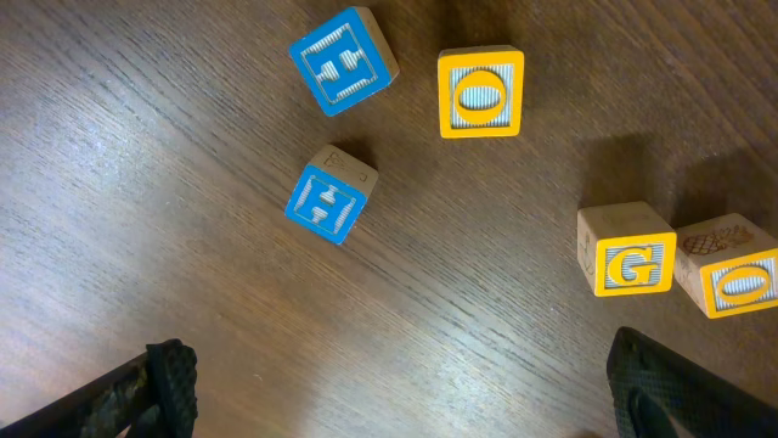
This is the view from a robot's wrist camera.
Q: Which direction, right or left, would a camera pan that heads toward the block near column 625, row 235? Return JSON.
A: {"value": "right"}
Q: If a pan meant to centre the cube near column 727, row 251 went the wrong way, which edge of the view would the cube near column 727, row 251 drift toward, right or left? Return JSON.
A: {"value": "right"}
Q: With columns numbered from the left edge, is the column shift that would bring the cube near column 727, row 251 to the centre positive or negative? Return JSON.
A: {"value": "negative"}
